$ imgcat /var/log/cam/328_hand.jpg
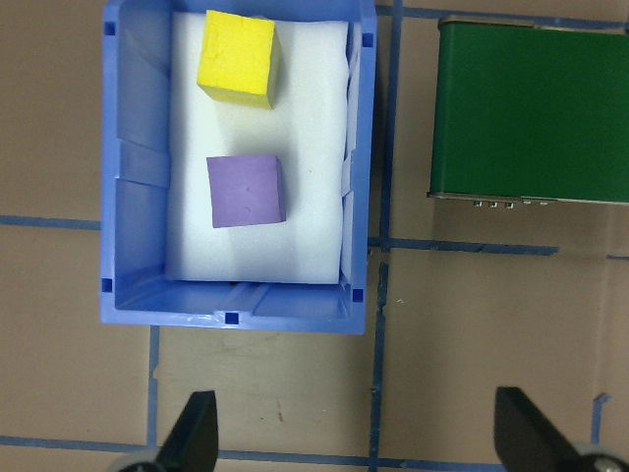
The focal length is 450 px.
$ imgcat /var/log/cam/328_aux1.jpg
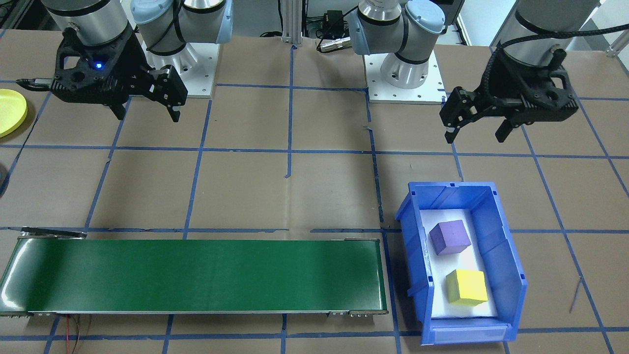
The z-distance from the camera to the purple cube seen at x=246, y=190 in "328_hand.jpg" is 37.9 centimetres.
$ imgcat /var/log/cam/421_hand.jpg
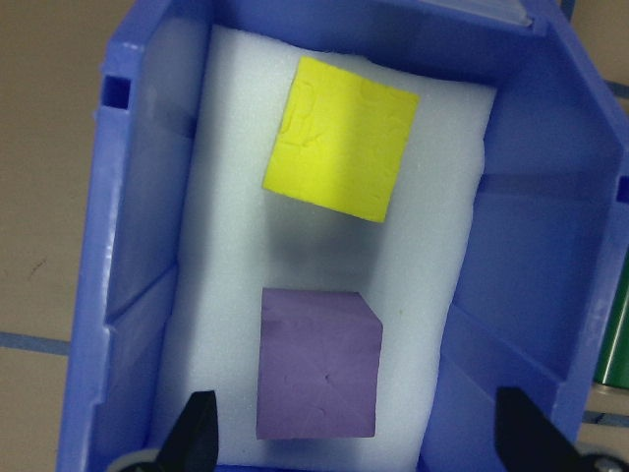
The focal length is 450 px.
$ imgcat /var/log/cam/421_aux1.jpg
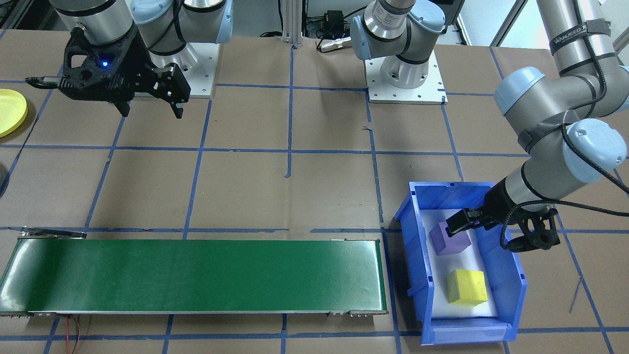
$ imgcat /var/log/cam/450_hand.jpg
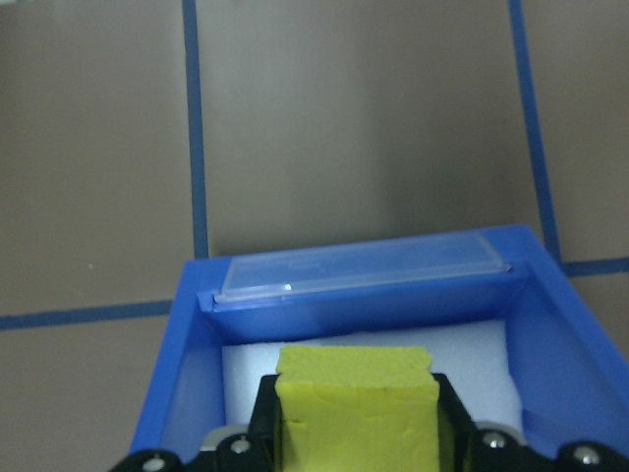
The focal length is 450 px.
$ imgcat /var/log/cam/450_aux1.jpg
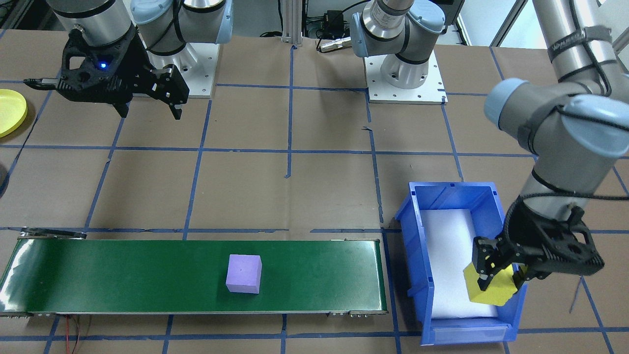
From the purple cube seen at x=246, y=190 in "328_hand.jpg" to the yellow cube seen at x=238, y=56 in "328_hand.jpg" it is 10.9 centimetres.
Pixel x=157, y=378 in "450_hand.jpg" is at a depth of 20.9 centimetres.
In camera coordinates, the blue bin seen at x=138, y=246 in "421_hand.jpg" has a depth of 18.5 centimetres.
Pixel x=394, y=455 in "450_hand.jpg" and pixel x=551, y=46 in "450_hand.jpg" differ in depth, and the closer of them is pixel x=394, y=455 in "450_hand.jpg".
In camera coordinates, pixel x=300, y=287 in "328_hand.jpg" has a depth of 44.6 centimetres.
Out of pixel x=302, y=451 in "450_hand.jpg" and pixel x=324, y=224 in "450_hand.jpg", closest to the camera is pixel x=302, y=451 in "450_hand.jpg".
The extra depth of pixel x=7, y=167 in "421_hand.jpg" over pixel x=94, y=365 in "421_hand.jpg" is 11.4 centimetres.
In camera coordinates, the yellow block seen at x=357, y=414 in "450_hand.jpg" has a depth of 13.3 centimetres.
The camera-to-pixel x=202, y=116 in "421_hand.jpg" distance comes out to 24.9 centimetres.
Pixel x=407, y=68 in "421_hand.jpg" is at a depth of 26.4 centimetres.
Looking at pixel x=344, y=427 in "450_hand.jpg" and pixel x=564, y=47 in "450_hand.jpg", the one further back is pixel x=564, y=47 in "450_hand.jpg".
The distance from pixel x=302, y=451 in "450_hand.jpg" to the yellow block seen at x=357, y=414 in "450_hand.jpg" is 2.0 centimetres.
